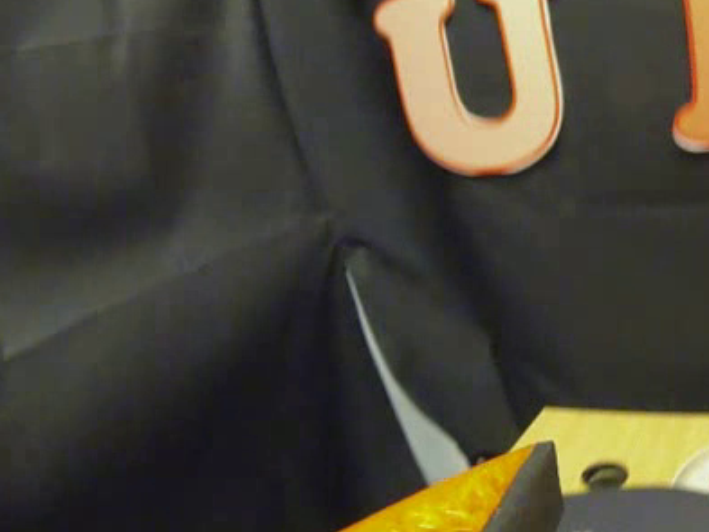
[request] Estimate the distance that separates pixel (623, 146) and pixel (691, 466). Answer in cm. Round it. Spell it out.
[reply] forty-three centimetres
[request] Please tell me the depth of pixel (255, 312) as seen from the camera. Answer in cm. Round it. Spell it out.
[reply] ninety-five centimetres
[request] What is the Euclidean distance between pixel (311, 318) and pixel (204, 219)? Answer in cm. Round it. Spell it out.
[reply] twenty-eight centimetres
[request] Distance of pixel (691, 466) from the lens? Answer in cm. Round it. Spell it out.
[reply] fifty-one centimetres
[request] Estimate depth: pixel (623, 146). Answer in cm. Round it. Spell it out.
[reply] sixty-one centimetres
[request] What's the z-distance of pixel (311, 318) from the camera? Answer in cm. Round it. Spell it out.
[reply] one hundred five centimetres
[request] Find the distance between pixel (699, 36) and pixel (255, 312). Answer in cm. Round it. Spell it out.
[reply] seventy-eight centimetres
[request] Work out how far pixel (204, 219) is from the camera's viewpoint. Answer in cm. Round it. Spell it out.
[reply] ninety centimetres
